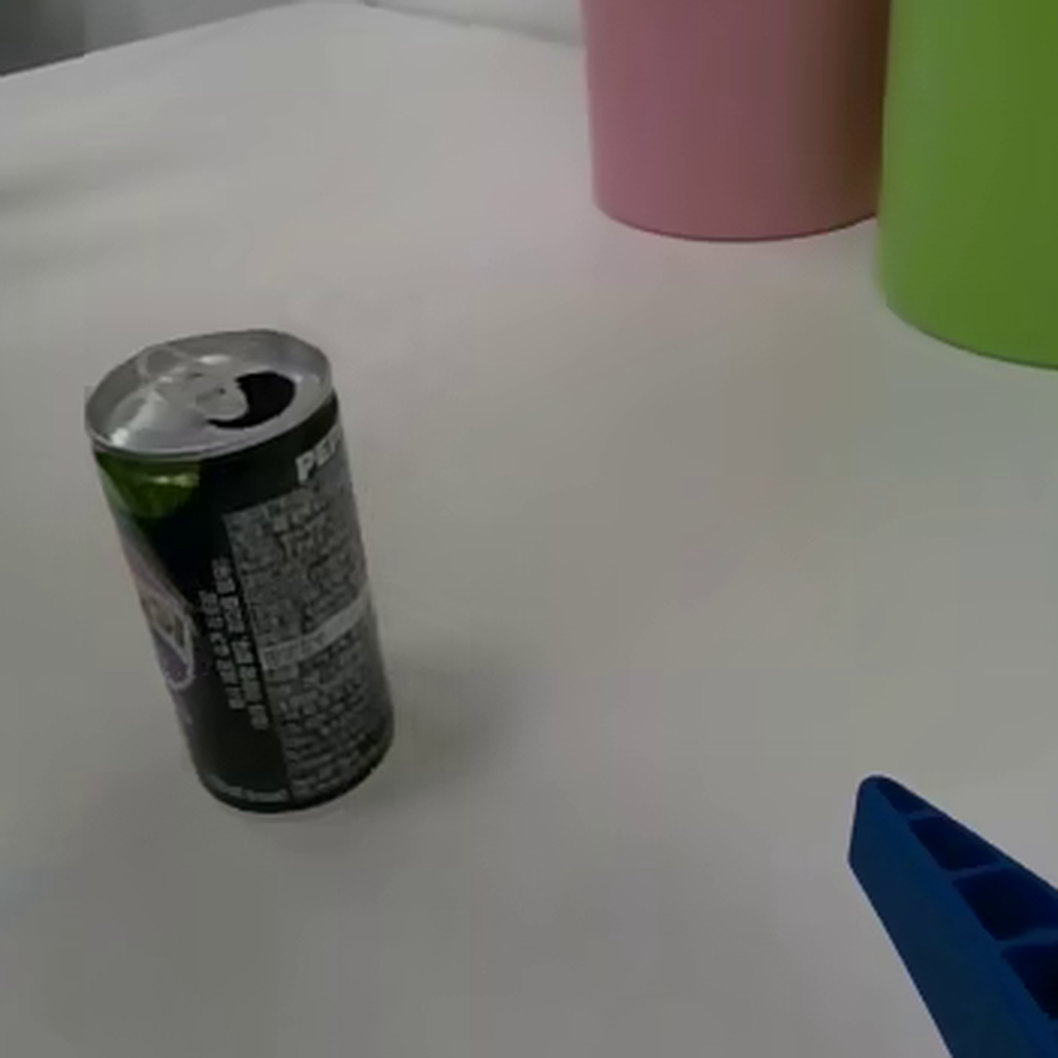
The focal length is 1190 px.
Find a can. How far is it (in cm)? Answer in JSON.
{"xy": [233, 504], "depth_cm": 23.1}
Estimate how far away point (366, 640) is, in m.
0.273
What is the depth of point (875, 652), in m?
0.306
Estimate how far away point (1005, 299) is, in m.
0.414
